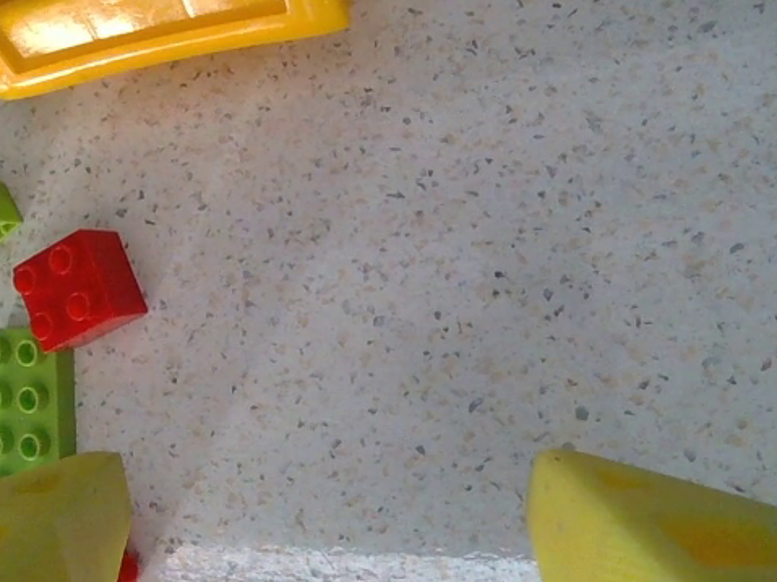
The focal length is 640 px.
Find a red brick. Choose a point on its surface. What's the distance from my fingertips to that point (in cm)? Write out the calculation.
Where the fingertips would meet: pixel (326, 483), depth ≈ 9.3 cm
Red brick: pixel (78, 287), depth ≈ 20.4 cm
Forward = object depth - fingertip depth = 20.4 - 9.3 = 11.1 cm
Right of the fingertips ≈ -7.8 cm
Down from the fingertips ≈ -2.2 cm
Total distance = √(forward² + right² + down²) = √(11.1² + (-7.8)² + (-2.2)²) = 13.7 cm
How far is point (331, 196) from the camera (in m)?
0.199
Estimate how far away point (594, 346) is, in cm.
17.4
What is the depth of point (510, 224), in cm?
18.2
